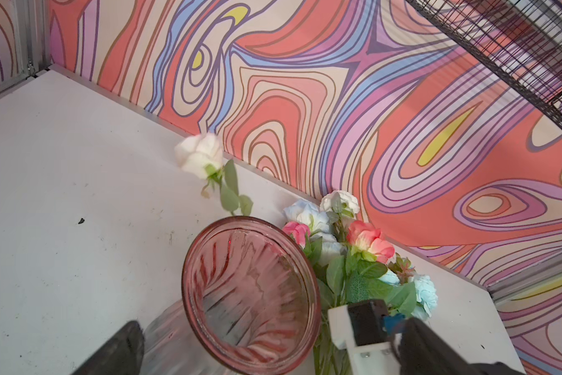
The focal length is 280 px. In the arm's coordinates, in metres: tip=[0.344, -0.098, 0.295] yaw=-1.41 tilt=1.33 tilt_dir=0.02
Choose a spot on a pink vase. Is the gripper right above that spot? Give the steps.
Pink vase: at (178, 361)
Going straight down, the gripper lands: below the picture
Error right in the picture ≈ 0.014 m
Error up in the picture ≈ 0.040 m
Picture right, in the arm's axes = (cos(yaw), sin(yaw)) = (cos(-1.41), sin(-1.41)) = (0.160, -0.987)
Picture up, in the arm's axes = (-sin(yaw), cos(yaw)) = (0.987, 0.160)
Move = error right × picture right + error up × picture up = 0.014 × (0.160, -0.987) + 0.040 × (0.987, 0.160) = (0.042, -0.007) m
Target = tip + move = (0.344, -0.098) + (0.042, -0.007) = (0.386, -0.105) m
Length of the move = √(0.042² + (-0.007)²) = 0.043 m
Lined up (within 0.02 m)? 0.043 ≥ 0.02, so no
